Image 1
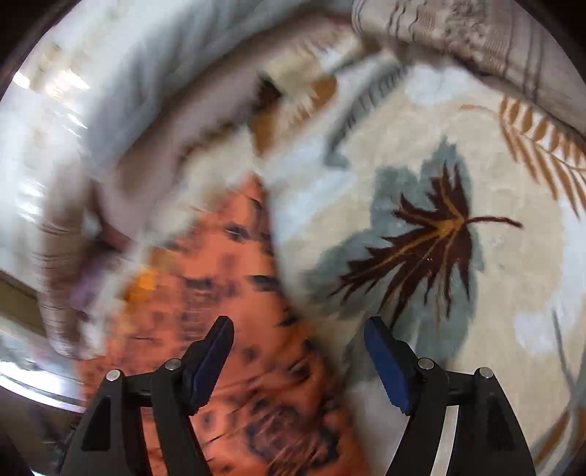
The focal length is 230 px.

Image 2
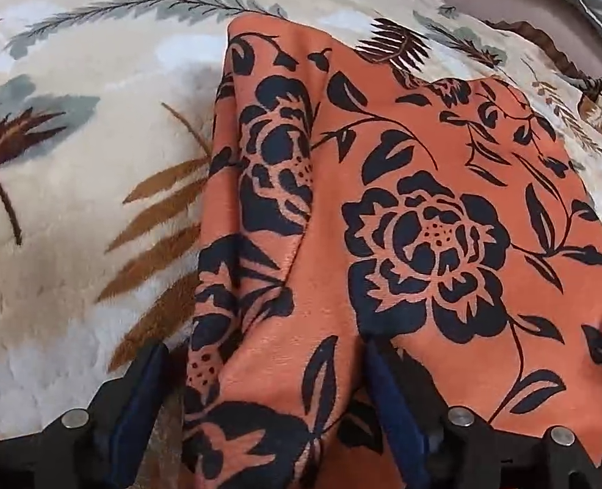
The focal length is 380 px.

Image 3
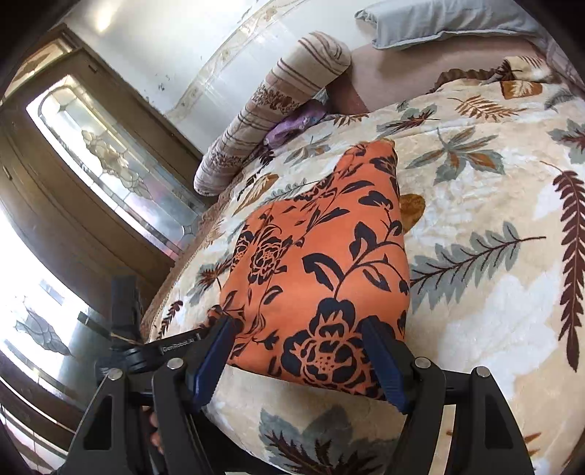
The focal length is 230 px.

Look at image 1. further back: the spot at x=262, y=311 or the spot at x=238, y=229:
the spot at x=238, y=229
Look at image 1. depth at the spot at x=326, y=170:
7.2 in
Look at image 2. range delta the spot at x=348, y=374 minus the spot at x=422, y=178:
-1.6 in
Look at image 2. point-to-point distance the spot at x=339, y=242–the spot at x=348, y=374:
1.6 in
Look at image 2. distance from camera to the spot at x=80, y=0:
8.6 in
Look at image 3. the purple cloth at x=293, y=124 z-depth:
22.6 in
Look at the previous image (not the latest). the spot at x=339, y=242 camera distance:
4.6 in
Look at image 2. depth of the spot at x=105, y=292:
4.8 in
